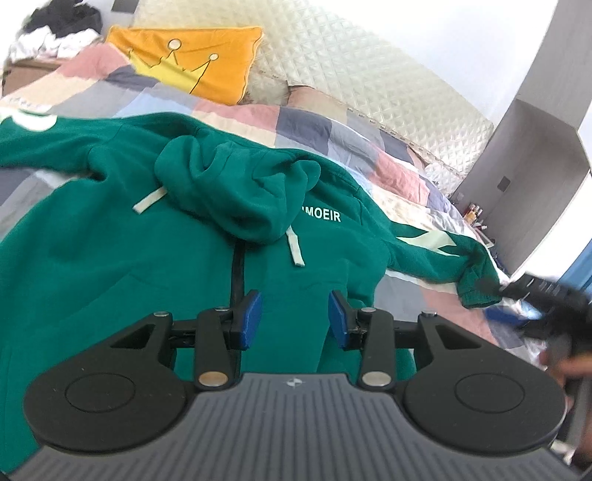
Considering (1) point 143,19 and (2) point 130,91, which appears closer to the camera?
(2) point 130,91

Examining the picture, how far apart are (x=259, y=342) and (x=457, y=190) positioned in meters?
1.531

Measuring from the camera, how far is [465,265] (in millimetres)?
617

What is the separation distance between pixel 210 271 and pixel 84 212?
0.165 metres

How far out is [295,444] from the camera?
0.041 meters

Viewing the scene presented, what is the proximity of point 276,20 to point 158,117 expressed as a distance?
31.18 inches

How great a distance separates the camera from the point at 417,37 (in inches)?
39.12

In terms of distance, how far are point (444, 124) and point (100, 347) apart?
146.2cm

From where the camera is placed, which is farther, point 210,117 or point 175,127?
point 210,117

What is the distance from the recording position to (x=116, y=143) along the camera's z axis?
0.352 metres

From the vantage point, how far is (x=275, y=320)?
0.280m

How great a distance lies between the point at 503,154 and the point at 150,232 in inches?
70.52

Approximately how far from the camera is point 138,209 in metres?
0.321

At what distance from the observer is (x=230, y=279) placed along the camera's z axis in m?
0.310

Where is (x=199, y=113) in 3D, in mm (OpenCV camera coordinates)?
(-263, -321, 684)

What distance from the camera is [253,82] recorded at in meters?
1.017

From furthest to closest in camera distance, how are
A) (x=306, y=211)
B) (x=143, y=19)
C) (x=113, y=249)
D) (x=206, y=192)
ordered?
(x=143, y=19) → (x=306, y=211) → (x=206, y=192) → (x=113, y=249)

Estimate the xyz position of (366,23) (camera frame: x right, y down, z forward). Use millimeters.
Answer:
(311, -926, 962)

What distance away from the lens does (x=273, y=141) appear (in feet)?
2.403

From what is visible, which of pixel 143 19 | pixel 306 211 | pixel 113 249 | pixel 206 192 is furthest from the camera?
pixel 143 19

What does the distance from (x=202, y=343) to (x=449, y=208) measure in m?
1.171

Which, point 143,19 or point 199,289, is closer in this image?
point 199,289

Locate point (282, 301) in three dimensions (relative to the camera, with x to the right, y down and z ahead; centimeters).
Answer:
(-1.5, 7.6, 29.6)
